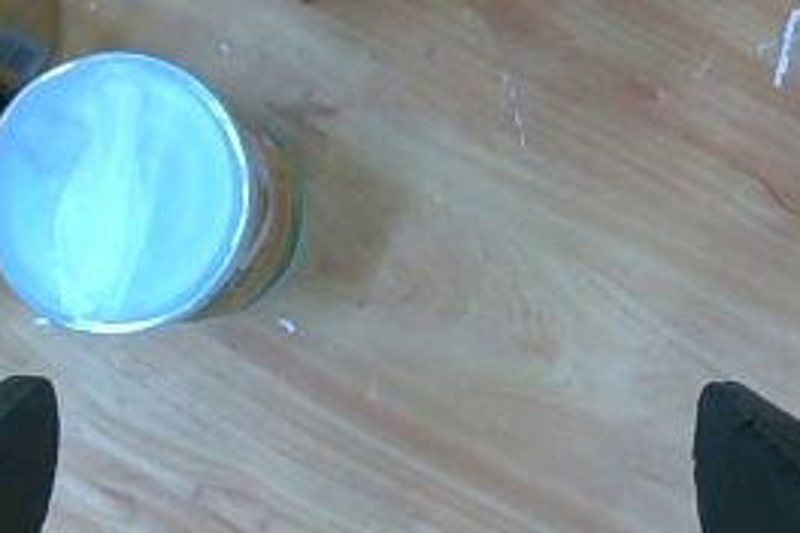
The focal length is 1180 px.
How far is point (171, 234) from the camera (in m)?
0.31
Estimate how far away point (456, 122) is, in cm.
39.2
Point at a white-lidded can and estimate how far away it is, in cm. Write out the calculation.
Location: (137, 207)
Opposite edges: (108, 55), (164, 322)
Size in the image = sqrt((164 - 108)**2 + (322 - 55)**2) = 273 px
Physical size ~ 7.4 cm
Depth = focal length * physical size / size in the image = 1180 * 7.4 / 273 = 32.0 cm
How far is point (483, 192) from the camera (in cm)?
39.0
